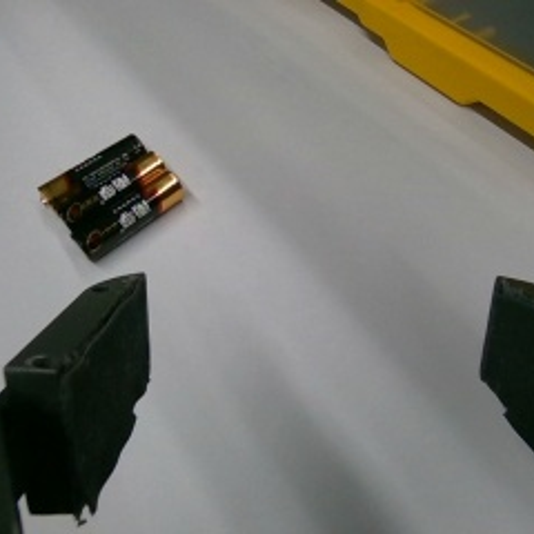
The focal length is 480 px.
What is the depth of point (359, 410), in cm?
16.1
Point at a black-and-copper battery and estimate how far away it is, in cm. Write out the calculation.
Pixel: (121, 190)
Edge pixels: (67, 224), (160, 159)
Size in the image = sqrt((160 - 67)^2 + (224 - 159)^2) = 113 px
Actual size ≈ 4.8 cm
Depth = focal length * actual size / size in the image = 480 * 4.8 / 113 = 20.4 cm
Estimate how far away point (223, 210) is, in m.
0.209
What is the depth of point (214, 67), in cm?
26.2
